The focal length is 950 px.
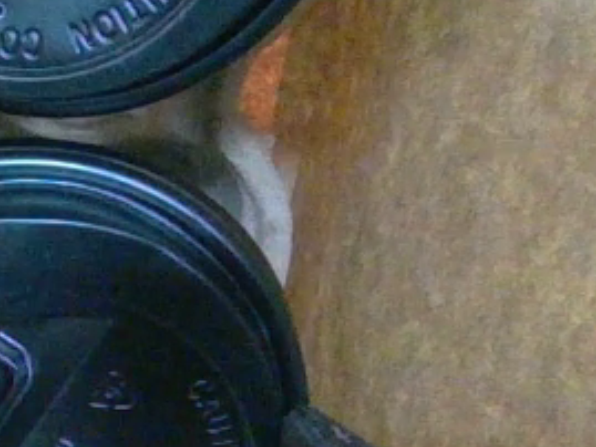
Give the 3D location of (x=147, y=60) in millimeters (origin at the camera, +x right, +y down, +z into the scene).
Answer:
(-20, -21, 125)

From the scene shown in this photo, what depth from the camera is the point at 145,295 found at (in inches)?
5.07

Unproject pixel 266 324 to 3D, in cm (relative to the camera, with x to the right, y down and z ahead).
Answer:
(-0.5, 1.4, 13.6)

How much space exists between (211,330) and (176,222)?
0.051 feet

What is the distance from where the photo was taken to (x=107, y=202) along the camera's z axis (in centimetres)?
12.8

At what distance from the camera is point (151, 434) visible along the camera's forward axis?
132 millimetres

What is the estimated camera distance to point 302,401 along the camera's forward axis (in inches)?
5.50

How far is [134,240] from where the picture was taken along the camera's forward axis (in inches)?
5.00

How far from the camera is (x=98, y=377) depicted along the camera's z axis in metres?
0.130

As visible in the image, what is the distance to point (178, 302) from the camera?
0.130 m

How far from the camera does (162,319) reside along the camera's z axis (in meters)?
0.130

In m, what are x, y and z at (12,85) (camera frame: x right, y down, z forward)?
(-0.038, -0.019, 0.123)

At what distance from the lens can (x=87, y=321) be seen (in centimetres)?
12.8
